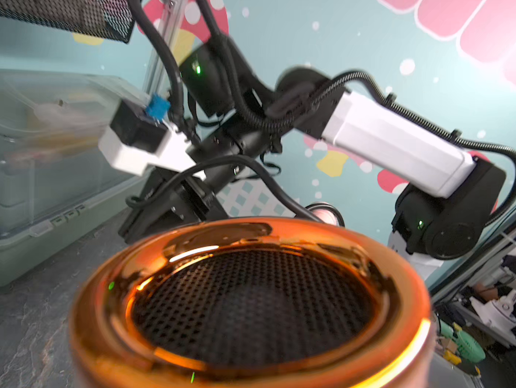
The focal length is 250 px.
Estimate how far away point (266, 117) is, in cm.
26.6
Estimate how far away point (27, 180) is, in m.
0.296
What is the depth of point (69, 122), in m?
0.371
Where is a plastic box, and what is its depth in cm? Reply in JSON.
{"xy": [9, 183], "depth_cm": 28.0}
